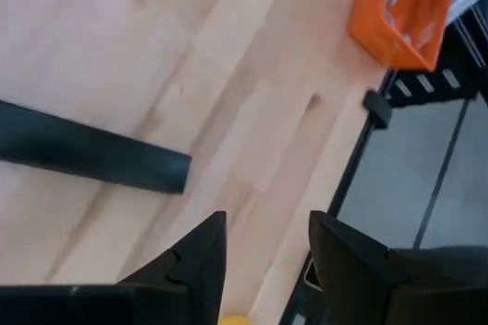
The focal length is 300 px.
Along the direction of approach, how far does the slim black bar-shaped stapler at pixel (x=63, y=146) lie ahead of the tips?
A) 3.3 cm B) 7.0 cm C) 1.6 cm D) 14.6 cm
B
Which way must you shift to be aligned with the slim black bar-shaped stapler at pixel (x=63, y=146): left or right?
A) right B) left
B
